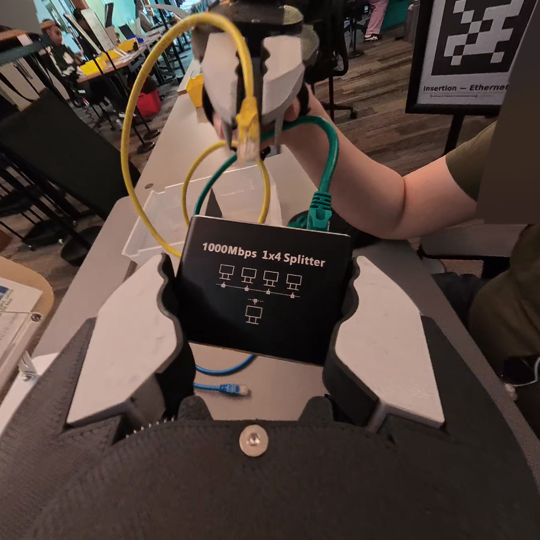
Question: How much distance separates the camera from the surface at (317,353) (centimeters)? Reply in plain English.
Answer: Somewhere near 11.2 centimeters.

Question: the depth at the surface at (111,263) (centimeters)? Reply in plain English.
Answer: Looks like 60.5 centimeters.

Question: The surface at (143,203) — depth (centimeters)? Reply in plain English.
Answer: Maybe 78.4 centimeters.

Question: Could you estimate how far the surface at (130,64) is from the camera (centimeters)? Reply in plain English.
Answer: It's roughly 343.4 centimeters from the lens.

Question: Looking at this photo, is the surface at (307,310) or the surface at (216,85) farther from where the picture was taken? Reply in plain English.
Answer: It's the surface at (216,85).

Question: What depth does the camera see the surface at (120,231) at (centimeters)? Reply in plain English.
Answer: 69.1 centimeters from the camera.

